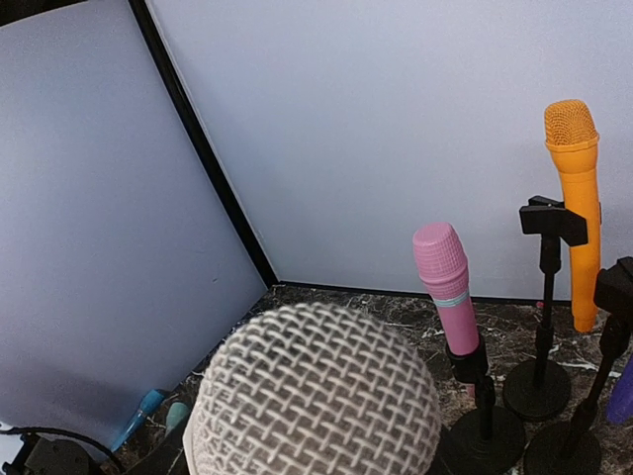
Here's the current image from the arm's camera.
Input: how far away is the spot at pixel (343, 165) from the camera in this shot
(Unit: mm)
Output: 650 millimetres.
Input: Of the two, the spot at pixel (337, 18) and the spot at pixel (482, 437), which one is farther back?
Output: The spot at pixel (337, 18).
Input: How far is the spot at pixel (501, 47) from me, looking through this camera (mm)?
Output: 367 millimetres.
Input: How far away from the viewer does the spot at pixel (208, 65) sit (mm)?
Output: 690 millimetres.
